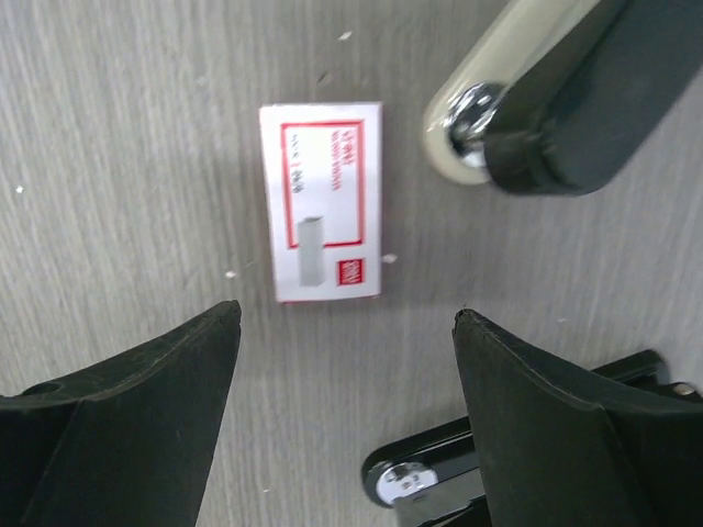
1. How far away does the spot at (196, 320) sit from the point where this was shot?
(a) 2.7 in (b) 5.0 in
b
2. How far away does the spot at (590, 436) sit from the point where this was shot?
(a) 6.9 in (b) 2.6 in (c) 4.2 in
b
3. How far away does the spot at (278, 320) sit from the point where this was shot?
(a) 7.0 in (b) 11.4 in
a
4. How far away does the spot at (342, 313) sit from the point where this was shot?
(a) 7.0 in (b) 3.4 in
a
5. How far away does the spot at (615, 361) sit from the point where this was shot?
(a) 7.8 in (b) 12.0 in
a
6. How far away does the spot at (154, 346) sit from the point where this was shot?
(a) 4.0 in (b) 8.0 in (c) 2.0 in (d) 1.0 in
a
